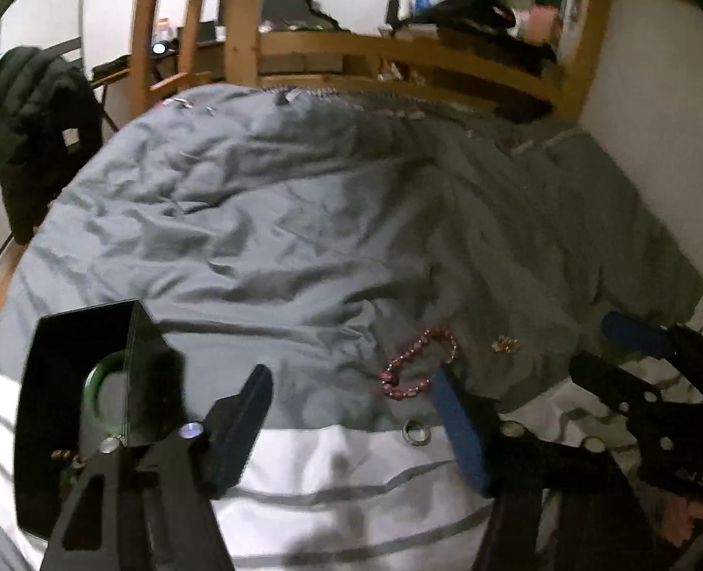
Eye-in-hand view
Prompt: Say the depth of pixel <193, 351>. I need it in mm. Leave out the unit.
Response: 214

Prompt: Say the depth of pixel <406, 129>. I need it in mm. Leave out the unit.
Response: 456

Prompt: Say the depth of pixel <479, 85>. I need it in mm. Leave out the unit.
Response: 766

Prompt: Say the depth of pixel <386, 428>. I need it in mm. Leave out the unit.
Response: 197

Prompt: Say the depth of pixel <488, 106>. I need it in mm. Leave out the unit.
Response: 754

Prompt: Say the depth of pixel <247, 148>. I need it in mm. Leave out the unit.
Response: 312

